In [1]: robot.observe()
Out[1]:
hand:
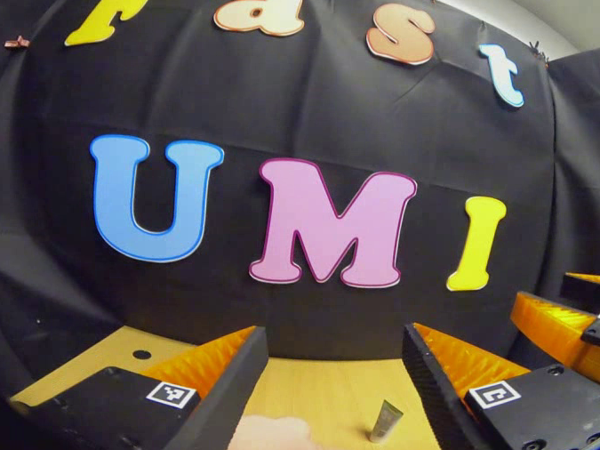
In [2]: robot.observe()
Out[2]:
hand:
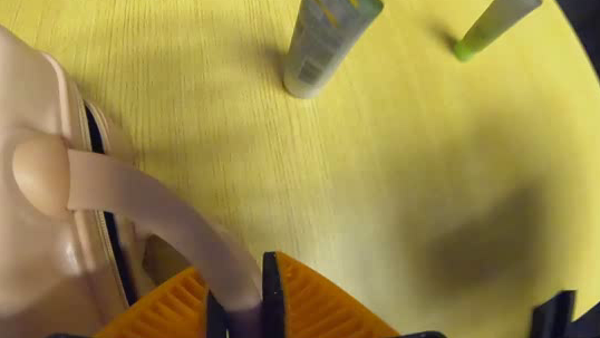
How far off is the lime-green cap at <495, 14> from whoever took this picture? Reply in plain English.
The range from the camera to the lime-green cap at <495, 14> is 9.8 in.

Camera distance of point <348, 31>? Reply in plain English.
The depth of point <348, 31> is 6.8 in.

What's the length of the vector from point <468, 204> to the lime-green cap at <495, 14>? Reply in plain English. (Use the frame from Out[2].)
The actual distance between point <468, 204> and the lime-green cap at <495, 14> is close to 7.4 in.

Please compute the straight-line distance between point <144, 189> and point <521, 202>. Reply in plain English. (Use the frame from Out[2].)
Measured point to point, point <144, 189> and point <521, 202> are 13.3 in apart.

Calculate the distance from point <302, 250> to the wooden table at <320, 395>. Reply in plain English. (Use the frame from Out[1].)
The distance of point <302, 250> from the wooden table at <320, 395> is about 16.5 in.

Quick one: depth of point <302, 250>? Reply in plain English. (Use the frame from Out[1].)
The distance between the lens and point <302, 250> is 25.2 in.

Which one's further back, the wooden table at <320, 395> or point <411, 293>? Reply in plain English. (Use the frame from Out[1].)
Given the wooden table at <320, 395> and point <411, 293>, the farther one from the lens is point <411, 293>.

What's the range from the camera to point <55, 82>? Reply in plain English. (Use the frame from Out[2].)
The z-distance from the camera to point <55, 82> is 4.6 in.

